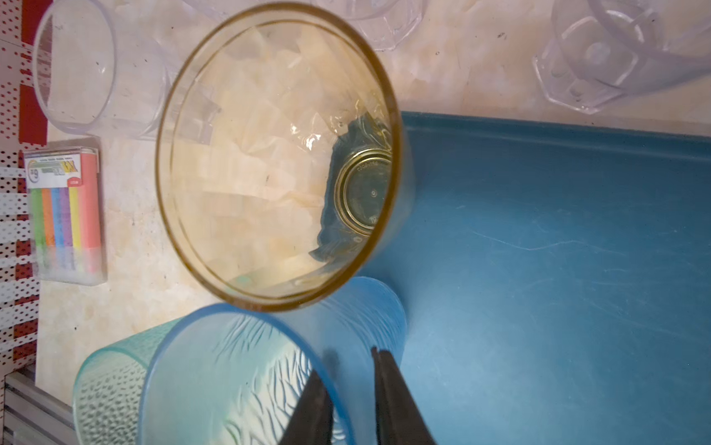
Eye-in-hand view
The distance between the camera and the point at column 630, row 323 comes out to 0.175 meters.
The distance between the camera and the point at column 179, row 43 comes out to 0.264 meters.
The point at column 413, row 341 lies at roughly 0.213 meters from the camera.
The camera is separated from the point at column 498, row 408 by 0.199 meters.
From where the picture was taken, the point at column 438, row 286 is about 0.205 meters away.
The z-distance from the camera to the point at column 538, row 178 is 0.184 meters.
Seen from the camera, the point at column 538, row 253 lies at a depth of 0.187 meters.
